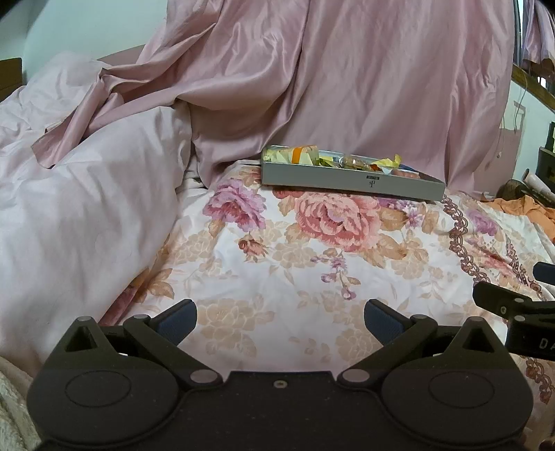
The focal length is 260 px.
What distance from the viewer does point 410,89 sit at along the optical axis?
0.559 m

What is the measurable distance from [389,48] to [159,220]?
2.244 feet

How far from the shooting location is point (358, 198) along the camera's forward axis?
42.5 cm

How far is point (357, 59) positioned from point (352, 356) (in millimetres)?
702

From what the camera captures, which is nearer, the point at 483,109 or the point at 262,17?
the point at 262,17

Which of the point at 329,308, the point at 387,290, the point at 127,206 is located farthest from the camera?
the point at 387,290

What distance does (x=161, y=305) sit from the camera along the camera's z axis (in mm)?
268

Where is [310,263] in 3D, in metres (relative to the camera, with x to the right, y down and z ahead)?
(0.045, 0.035, 0.373)

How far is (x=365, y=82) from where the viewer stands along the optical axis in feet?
1.898

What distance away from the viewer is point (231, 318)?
266 millimetres

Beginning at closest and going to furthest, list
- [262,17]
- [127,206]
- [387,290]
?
1. [127,206]
2. [387,290]
3. [262,17]

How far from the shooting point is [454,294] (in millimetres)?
332

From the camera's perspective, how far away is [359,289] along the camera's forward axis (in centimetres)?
33.7

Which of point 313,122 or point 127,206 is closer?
point 127,206

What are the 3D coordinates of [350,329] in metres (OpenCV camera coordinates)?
(0.081, 0.103, 0.279)

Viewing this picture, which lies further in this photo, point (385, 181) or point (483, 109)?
point (483, 109)

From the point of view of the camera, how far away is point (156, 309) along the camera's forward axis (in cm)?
26.3

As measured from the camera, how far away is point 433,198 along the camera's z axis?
427 millimetres

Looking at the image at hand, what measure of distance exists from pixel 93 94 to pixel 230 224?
349 mm

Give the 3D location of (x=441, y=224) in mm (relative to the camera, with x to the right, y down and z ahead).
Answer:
(303, -26, 421)

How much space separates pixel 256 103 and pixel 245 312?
0.391m

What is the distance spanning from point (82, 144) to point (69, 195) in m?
0.103

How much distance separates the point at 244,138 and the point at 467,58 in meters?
0.799
